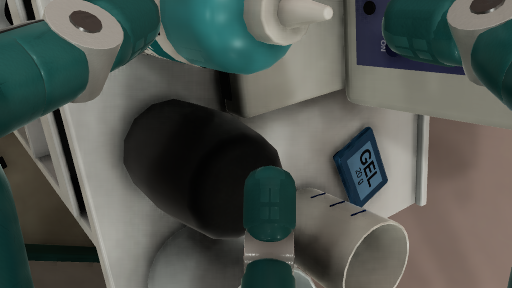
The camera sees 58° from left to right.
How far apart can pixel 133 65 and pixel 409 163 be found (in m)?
0.32

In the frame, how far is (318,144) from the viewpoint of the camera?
1.326 ft

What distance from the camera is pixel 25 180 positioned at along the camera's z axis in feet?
3.69

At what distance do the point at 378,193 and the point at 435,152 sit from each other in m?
0.18

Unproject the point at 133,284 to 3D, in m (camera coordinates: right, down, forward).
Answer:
(-0.088, 0.101, 0.332)

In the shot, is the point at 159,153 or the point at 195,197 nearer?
the point at 195,197

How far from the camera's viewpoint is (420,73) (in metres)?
0.31

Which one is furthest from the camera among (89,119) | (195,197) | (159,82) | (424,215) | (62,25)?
(424,215)

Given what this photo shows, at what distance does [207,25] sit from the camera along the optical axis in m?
0.17

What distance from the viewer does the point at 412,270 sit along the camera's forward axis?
0.71 meters

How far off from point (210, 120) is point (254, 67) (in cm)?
7.8

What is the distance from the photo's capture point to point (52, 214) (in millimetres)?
1181

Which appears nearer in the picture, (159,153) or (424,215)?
(159,153)

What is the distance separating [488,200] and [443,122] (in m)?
0.11

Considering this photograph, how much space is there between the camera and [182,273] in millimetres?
303

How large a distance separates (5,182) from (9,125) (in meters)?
0.02

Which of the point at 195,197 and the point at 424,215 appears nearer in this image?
the point at 195,197

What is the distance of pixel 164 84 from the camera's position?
308 mm

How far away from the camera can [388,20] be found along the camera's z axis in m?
0.11

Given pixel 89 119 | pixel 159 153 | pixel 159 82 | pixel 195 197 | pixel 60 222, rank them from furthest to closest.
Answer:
1. pixel 60 222
2. pixel 159 82
3. pixel 89 119
4. pixel 159 153
5. pixel 195 197

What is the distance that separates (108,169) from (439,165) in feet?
1.50

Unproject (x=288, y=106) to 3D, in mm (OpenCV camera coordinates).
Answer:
(26, -30, 374)

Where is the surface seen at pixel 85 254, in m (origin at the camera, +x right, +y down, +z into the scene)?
(-0.398, 0.258, 1.083)
